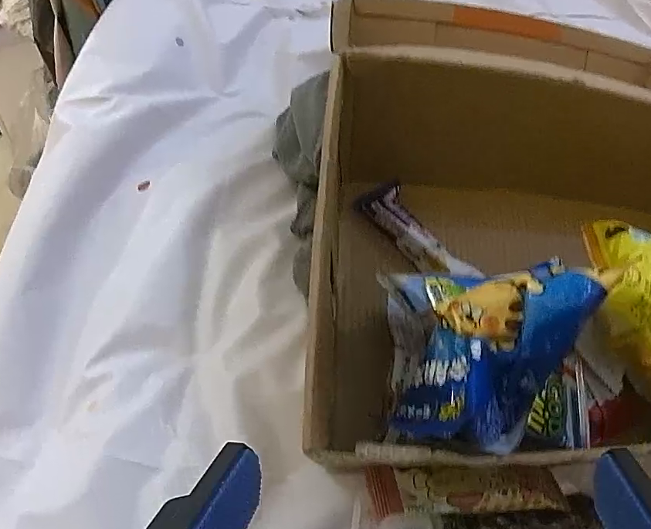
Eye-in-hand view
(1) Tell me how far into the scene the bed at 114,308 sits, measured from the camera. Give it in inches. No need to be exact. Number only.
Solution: 11
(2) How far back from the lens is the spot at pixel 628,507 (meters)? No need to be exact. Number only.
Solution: 0.07
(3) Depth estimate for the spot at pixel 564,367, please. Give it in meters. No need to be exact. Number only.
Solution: 0.22
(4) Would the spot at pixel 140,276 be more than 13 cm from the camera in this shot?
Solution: yes
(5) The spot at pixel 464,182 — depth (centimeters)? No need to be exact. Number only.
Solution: 30
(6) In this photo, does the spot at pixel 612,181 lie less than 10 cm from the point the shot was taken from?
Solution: no
